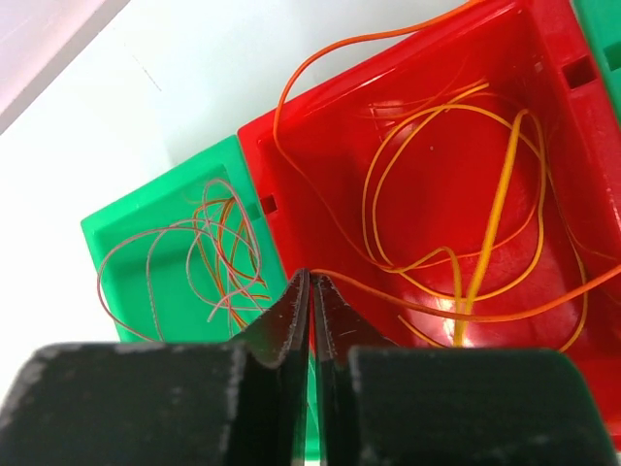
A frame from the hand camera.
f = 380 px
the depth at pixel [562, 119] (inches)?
~4.6 inches
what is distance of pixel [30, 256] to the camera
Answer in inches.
~15.6 inches
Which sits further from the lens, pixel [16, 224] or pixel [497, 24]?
pixel [16, 224]
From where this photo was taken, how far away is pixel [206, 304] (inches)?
~10.0 inches
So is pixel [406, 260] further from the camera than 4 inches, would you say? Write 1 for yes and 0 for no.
1
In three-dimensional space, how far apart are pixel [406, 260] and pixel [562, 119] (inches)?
~4.2 inches
